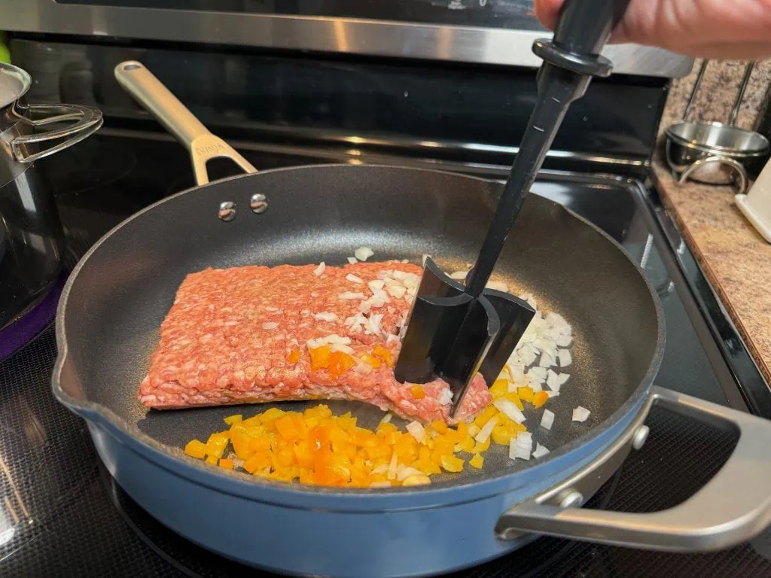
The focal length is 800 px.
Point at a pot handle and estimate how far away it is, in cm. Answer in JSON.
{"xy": [177, 119], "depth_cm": 49.2}
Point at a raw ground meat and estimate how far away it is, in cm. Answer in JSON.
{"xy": [277, 323], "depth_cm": 42.7}
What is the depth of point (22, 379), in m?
0.40
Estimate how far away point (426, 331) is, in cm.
38.6
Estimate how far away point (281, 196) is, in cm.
49.7
